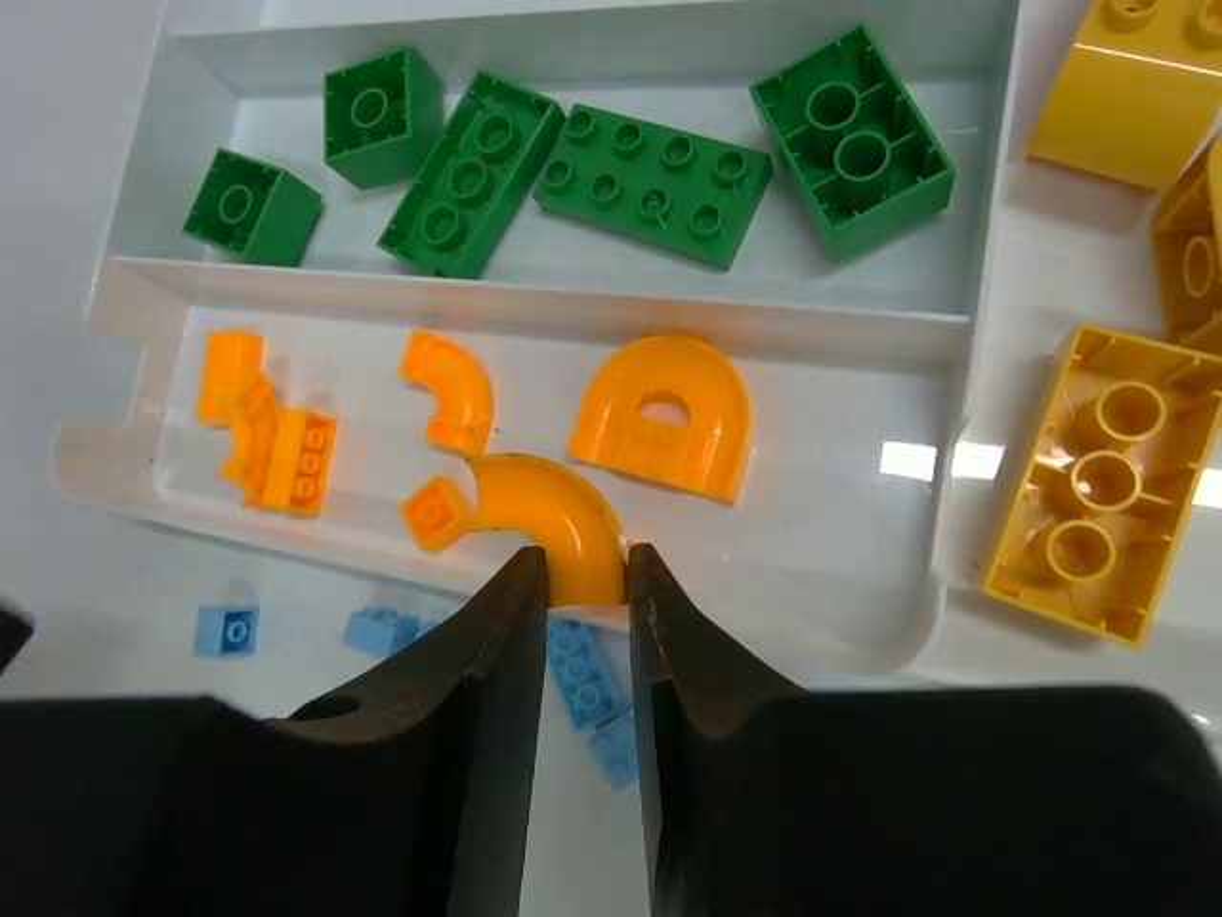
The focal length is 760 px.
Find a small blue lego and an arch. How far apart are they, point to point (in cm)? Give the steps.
Small blue lego: pixel (379, 631), depth: about 21.7 cm
Arch: pixel (697, 457), depth: about 19.9 cm
Difference in the image plane: about 10.3 cm
Depth difference = 21.7 - 19.9 = 1.8 cm
Total distance = sqrt(difference in the image plane^2 + depth difference^2) = sqrt(10.3^2 + 1.8^2) = 10.5 cm
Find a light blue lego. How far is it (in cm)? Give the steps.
Position in the image: (226, 629)
Edges: (226, 606), (226, 656)
Span in pixels = 656 - 606 = 50 px
Real span: about 1.6 cm
Depth = focal length * real span / span in pixels = 760 * 1.6 / 50 = 24.3 cm
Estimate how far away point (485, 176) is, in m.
0.226
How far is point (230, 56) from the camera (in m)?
0.258
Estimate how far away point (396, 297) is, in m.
0.224
